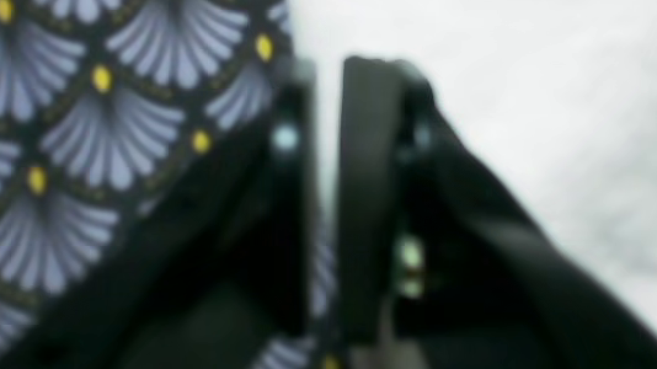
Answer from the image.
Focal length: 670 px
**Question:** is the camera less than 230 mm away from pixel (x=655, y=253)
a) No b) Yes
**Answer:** b) Yes

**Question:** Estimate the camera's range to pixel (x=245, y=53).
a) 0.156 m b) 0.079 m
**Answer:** a) 0.156 m

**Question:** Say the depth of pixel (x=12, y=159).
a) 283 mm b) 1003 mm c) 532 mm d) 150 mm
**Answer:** d) 150 mm

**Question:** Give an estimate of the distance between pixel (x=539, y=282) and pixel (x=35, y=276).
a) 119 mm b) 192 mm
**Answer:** a) 119 mm

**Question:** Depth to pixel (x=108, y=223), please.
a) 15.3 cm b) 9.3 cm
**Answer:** a) 15.3 cm

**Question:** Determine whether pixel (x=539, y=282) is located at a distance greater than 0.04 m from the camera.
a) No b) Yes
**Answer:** b) Yes

